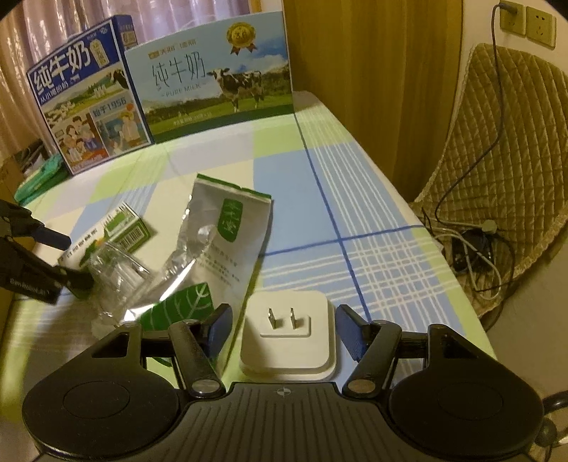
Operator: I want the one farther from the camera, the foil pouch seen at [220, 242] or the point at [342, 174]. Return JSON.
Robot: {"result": "point at [342, 174]"}
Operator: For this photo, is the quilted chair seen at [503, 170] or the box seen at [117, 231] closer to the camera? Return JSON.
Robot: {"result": "box"}
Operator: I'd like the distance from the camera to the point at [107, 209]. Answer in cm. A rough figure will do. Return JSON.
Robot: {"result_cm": 33}
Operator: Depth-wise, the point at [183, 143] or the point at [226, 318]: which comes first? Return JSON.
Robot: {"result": "point at [226, 318]"}
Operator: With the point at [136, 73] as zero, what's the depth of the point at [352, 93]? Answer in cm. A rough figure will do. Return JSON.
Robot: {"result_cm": 23}
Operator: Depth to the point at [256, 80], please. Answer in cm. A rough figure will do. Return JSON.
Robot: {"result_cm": 39}
